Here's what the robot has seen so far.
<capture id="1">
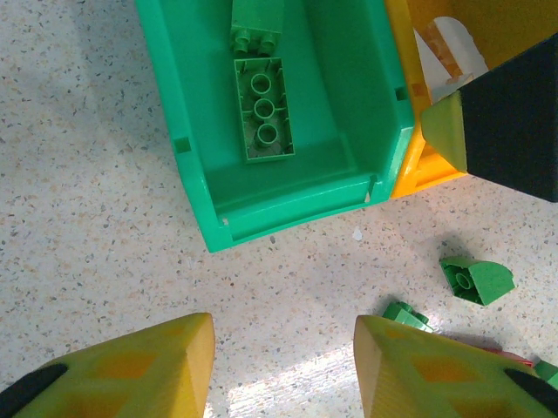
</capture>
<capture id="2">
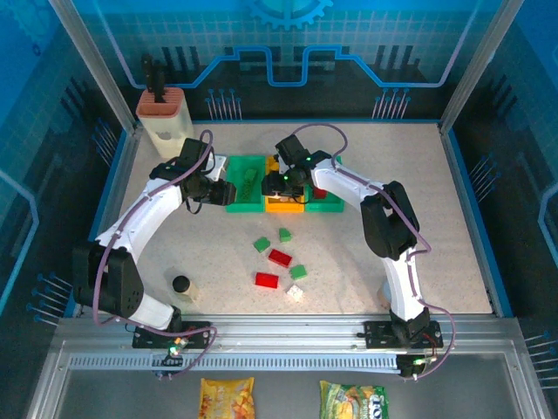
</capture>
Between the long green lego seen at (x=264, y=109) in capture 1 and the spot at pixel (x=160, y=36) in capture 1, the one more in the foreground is the spot at pixel (x=160, y=36) in capture 1.
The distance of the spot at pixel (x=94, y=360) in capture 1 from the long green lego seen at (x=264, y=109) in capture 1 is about one hundred eighty-two millimetres.
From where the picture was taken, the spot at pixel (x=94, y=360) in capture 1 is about sixty-five millimetres away.
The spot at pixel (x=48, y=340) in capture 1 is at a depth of two hundred ten millimetres.
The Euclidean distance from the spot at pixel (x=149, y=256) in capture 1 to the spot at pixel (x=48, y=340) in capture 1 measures eighty millimetres.
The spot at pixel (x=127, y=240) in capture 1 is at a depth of two hundred twenty millimetres.
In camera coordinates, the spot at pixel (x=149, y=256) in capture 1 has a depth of two hundred twenty-three millimetres.
